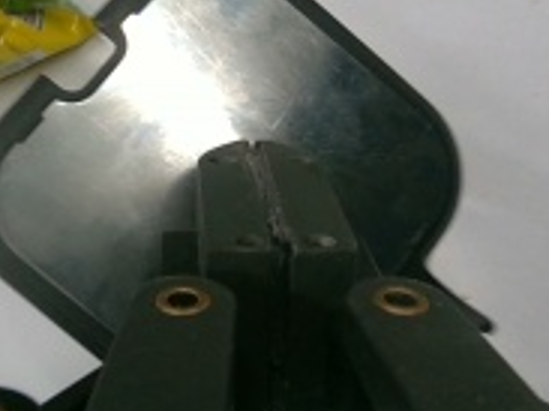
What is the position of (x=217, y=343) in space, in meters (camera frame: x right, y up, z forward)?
(-0.006, -0.014, 0.067)

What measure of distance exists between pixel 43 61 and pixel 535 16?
0.21m

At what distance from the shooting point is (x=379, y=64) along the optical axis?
9.89 inches

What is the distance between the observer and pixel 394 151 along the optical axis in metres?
0.23

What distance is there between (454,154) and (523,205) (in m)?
0.03

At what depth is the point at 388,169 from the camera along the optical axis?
23.0 centimetres

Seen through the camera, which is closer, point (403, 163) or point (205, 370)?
point (205, 370)

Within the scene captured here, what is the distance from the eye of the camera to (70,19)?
0.28 m

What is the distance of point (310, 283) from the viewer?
82 millimetres

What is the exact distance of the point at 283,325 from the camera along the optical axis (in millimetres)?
84

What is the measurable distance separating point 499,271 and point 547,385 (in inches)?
1.36

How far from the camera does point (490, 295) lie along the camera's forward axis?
20.7 centimetres

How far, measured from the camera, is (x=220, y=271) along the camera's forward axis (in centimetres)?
8.2

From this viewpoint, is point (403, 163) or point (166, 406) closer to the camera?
point (166, 406)

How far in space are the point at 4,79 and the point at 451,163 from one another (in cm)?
20.3

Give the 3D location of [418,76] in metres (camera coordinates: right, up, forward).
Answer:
(0.052, 0.048, 0.246)

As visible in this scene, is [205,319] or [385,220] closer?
[205,319]

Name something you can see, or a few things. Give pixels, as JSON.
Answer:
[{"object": "lid", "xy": [166, 121]}]
